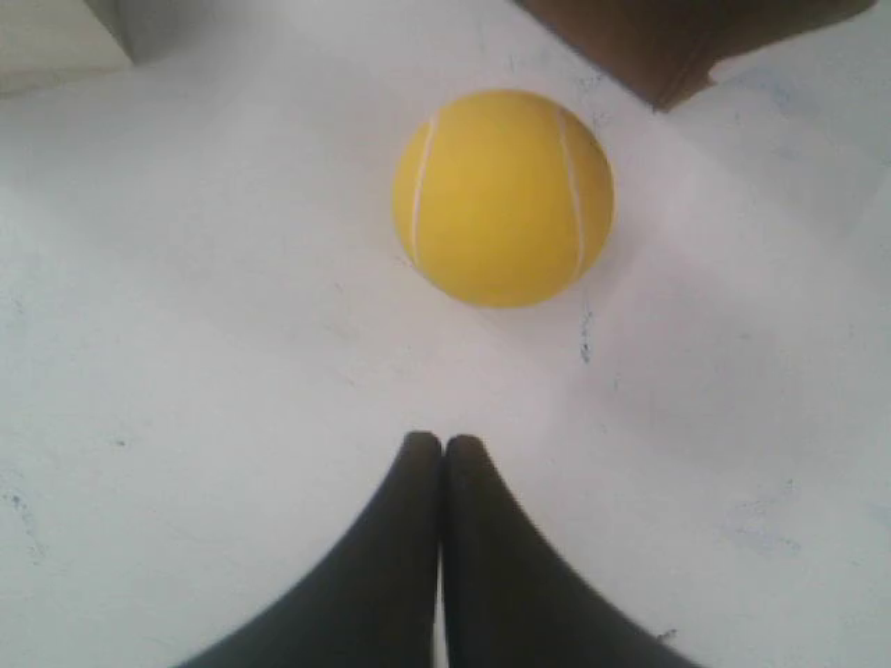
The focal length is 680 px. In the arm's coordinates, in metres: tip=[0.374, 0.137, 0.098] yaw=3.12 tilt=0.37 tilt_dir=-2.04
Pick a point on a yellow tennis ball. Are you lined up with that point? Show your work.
Yellow tennis ball: pixel (503, 187)
Where the gripper would land: (386, 403)
Offset right in the picture ~ 0.021 m
Offset up in the picture ~ 0.059 m
Picture right, in the arm's axes = (cos(yaw), sin(yaw)) = (cos(3.12), sin(3.12)) = (-1.000, 0.022)
Picture up, in the arm's axes = (-sin(yaw), cos(yaw)) = (-0.022, -1.000)
Move = offset right * picture right + offset up * picture up = 0.021 * (-1.000, 0.022) + 0.059 * (-0.022, -1.000) = (-0.022, -0.059) m
Target = tip + move = (0.374, 0.137) + (-0.022, -0.059) = (0.352, 0.078) m
Distance to move = sqrt((-0.022)**2 + (-0.059)**2) = 0.063 m
Lined up (within 0.02 m)? 0.063 >= 0.02, so no
